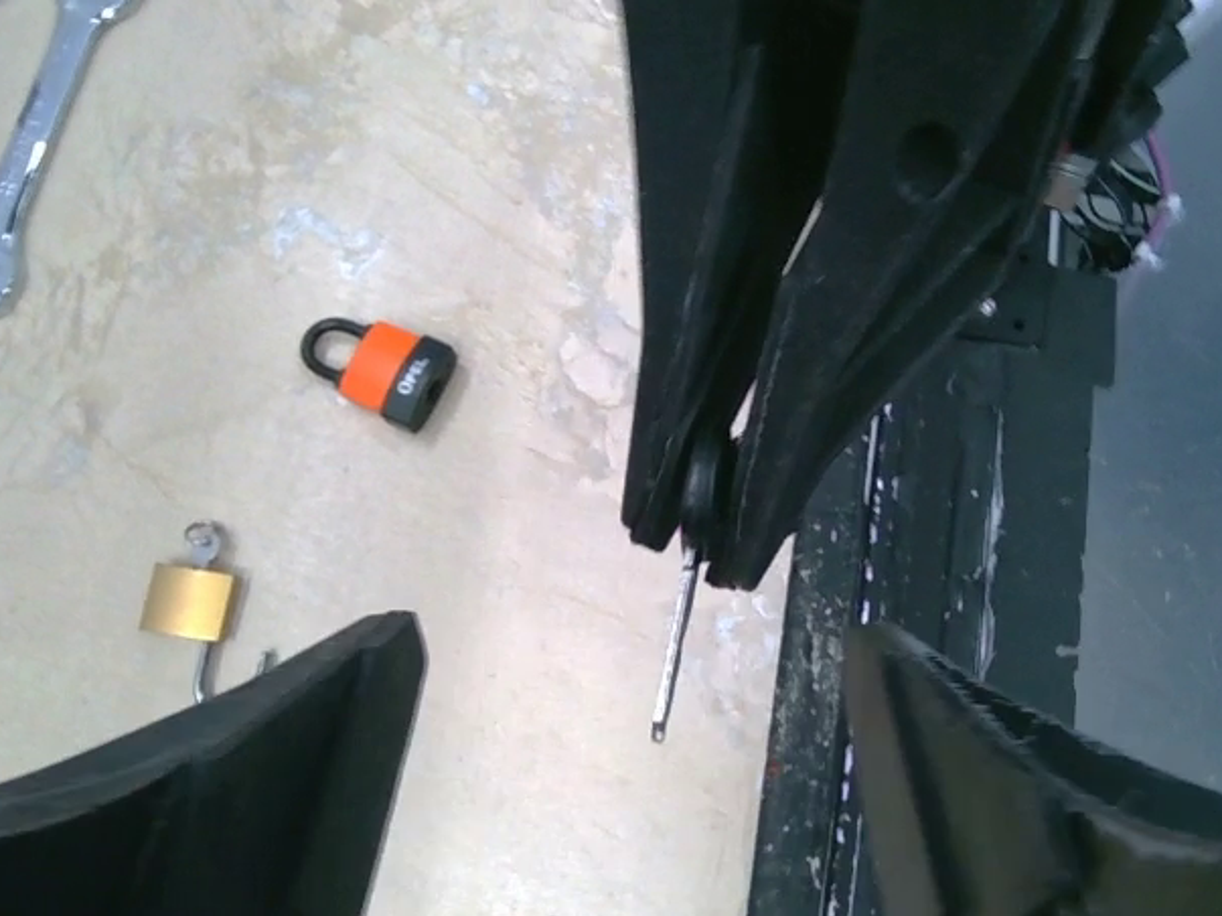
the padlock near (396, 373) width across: 4 cm.
